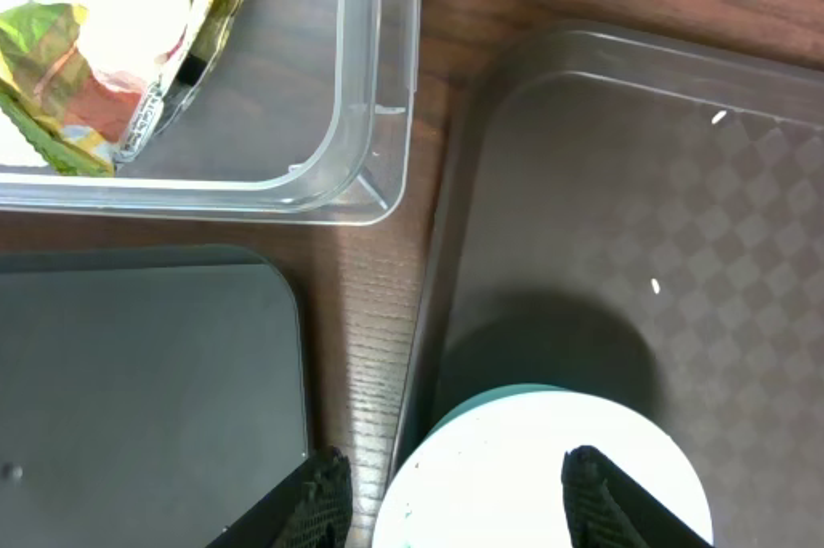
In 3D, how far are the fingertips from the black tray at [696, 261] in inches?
6.6 inches
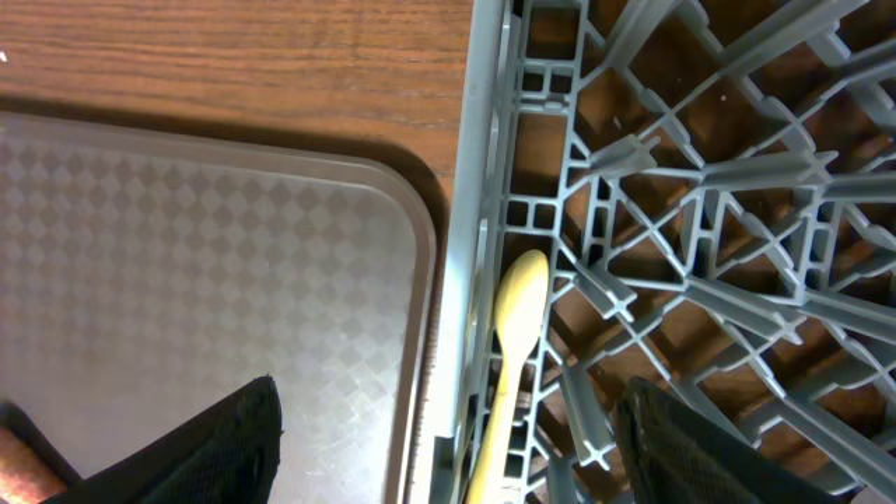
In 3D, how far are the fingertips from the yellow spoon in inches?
5.0 inches
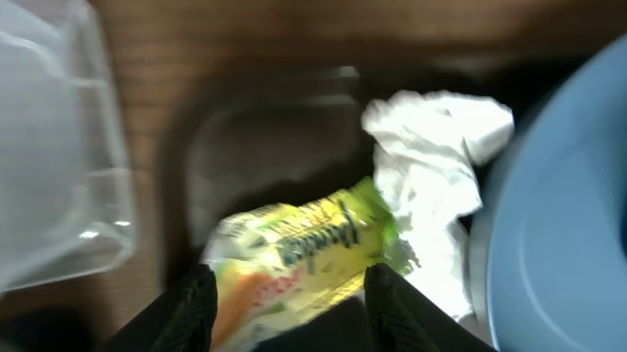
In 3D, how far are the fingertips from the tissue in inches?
3.3 inches
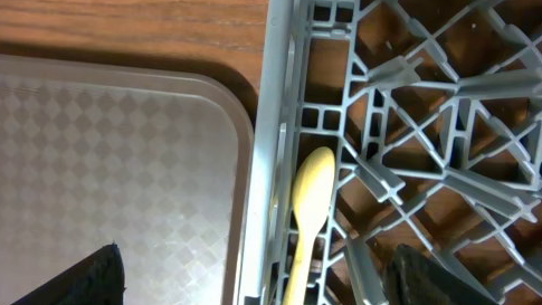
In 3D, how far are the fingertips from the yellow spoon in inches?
5.0 inches
